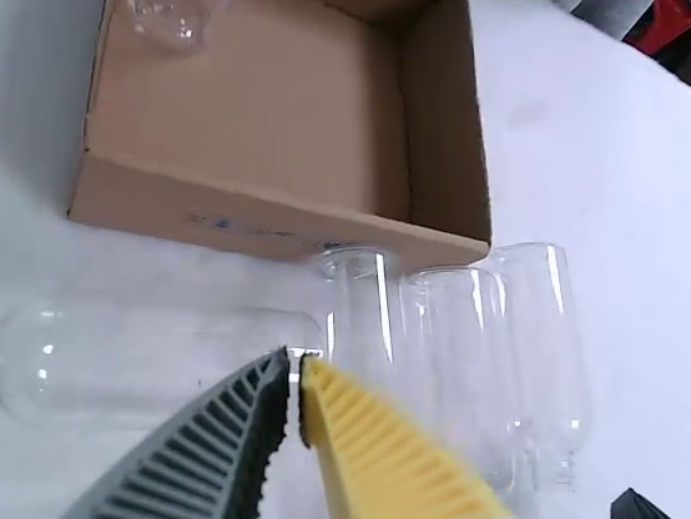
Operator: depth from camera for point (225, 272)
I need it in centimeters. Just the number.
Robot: 23.1
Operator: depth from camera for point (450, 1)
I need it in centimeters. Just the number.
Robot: 29.5
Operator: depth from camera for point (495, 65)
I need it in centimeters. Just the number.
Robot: 37.3
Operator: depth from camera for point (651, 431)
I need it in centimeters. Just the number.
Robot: 32.6
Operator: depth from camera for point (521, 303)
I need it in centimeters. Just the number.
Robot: 31.1
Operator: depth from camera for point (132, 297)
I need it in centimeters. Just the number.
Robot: 21.0
